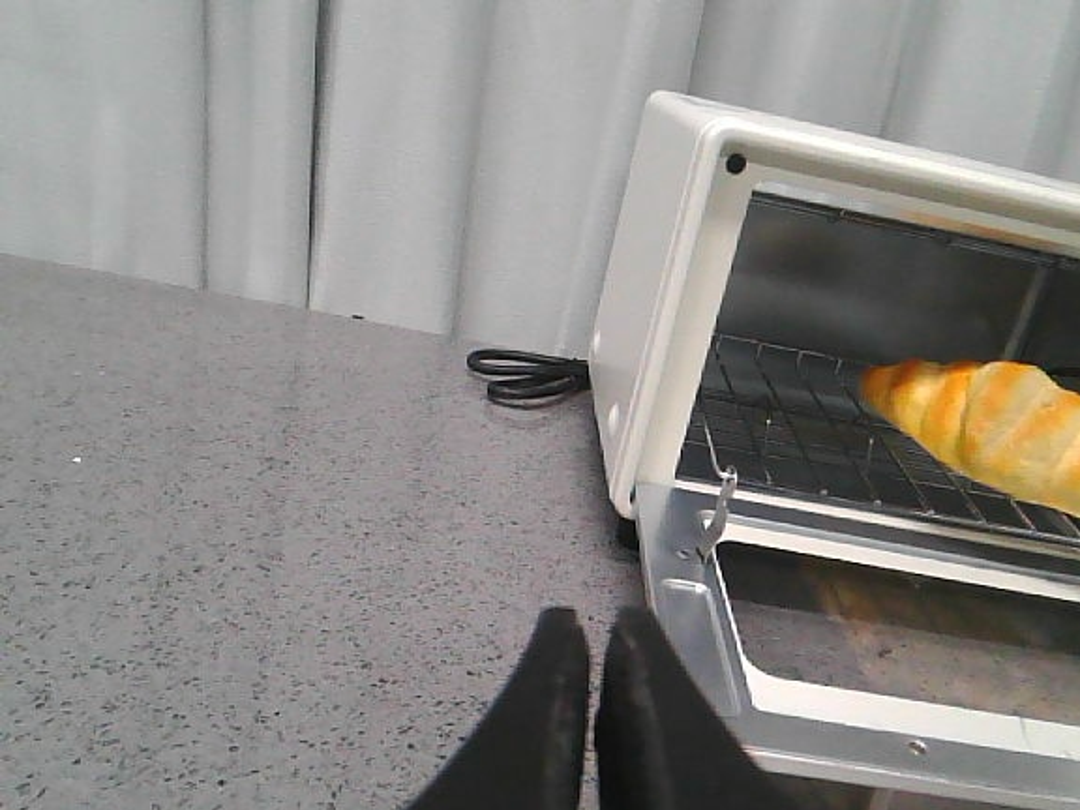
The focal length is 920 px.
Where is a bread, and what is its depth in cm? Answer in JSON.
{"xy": [1022, 435], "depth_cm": 40.3}
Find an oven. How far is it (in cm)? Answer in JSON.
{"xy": [957, 660], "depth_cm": 42.1}
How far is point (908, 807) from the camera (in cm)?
29.8
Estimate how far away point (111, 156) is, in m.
0.64
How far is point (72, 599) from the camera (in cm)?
33.6
